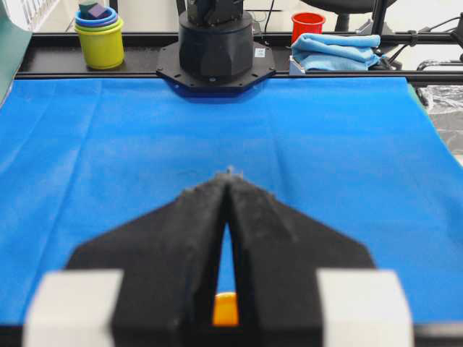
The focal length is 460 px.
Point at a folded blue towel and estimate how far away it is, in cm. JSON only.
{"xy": [336, 50], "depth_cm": 87.5}
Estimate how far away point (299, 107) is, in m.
0.76
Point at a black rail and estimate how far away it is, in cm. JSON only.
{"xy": [86, 74], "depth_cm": 84.6}
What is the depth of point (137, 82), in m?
0.83
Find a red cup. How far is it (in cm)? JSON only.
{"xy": [308, 24], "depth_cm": 93.3}
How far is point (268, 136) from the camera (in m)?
0.69
